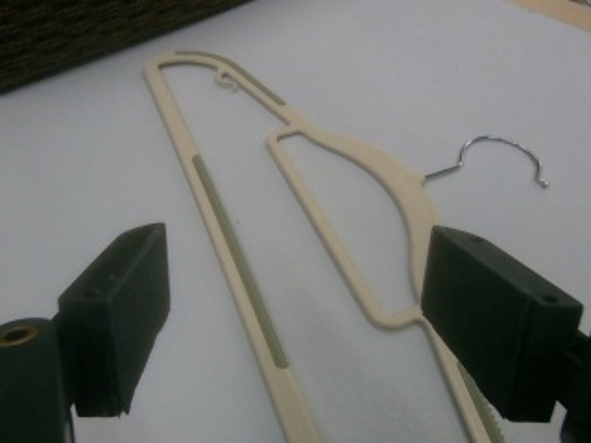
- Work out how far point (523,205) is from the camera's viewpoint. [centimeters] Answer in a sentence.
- The distance from the camera to point (523,205) is 24.2 cm.
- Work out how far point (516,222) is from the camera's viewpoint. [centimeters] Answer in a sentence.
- The distance from the camera to point (516,222) is 23.4 cm.
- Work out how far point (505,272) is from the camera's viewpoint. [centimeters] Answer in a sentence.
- The distance from the camera to point (505,272) is 8.1 cm.
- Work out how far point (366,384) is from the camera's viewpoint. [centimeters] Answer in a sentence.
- The distance from the camera to point (366,384) is 17.6 cm.
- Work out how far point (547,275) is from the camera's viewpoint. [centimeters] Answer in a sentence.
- The distance from the camera to point (547,275) is 21.3 cm.
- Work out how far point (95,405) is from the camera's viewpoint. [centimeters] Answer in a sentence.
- The distance from the camera to point (95,405) is 6.8 cm.
